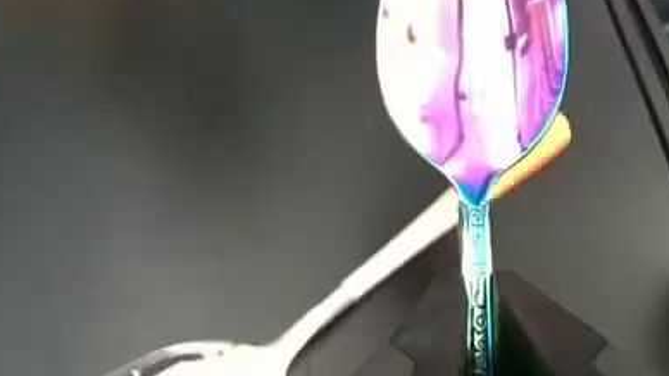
Say which is nearer to the lens: the surface at x=56, y=323 or the iridescent purple-teal spoon at x=480, y=45.
the iridescent purple-teal spoon at x=480, y=45
How far from the camera would you say the surface at x=506, y=342 is? Roughly is fine.
8 centimeters
So how far away from us is the surface at x=395, y=90 in this picture? Roughly is fine.
10 centimeters
Tell me the depth offset from the surface at x=647, y=366 to the surface at x=266, y=176. Roughly is fine.
4 centimeters
Depth reading at the surface at x=261, y=50? Roughly is fine.
21 centimeters
Is distance camera to the surface at x=292, y=68 smaller than 35 centimeters? Reply YES or NO.
YES
